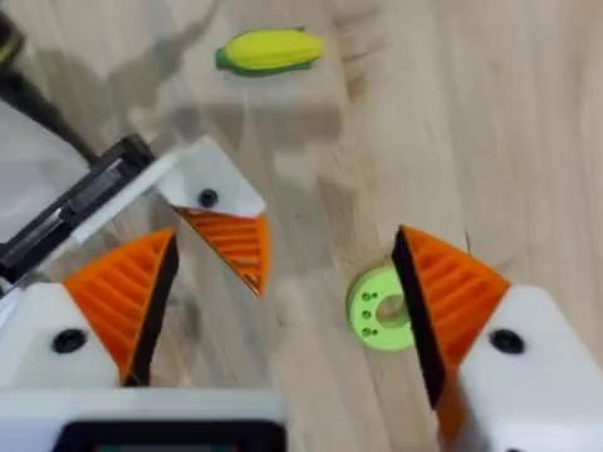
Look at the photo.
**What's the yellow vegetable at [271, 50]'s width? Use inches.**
It measures about 1.3 inches.

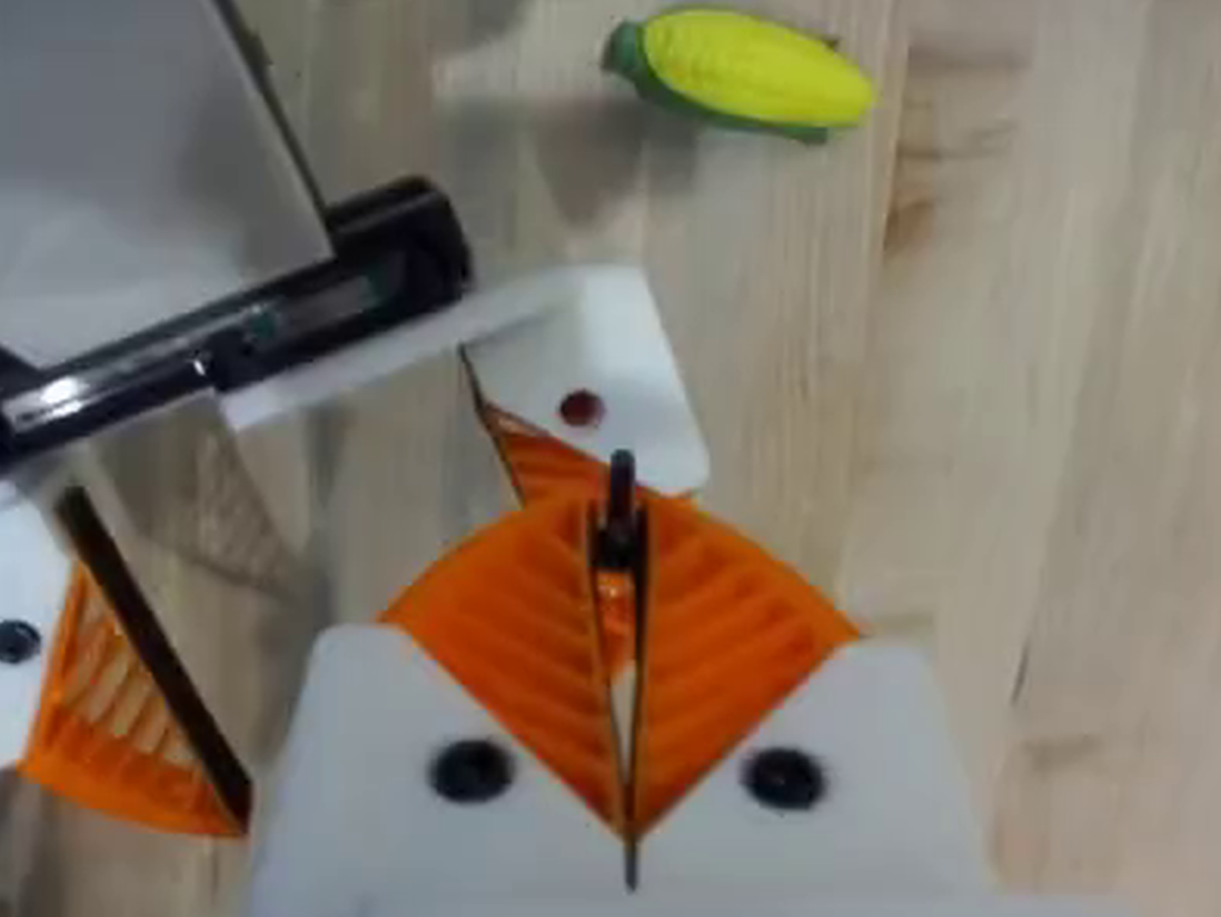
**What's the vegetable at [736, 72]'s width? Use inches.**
It measures about 1.4 inches.

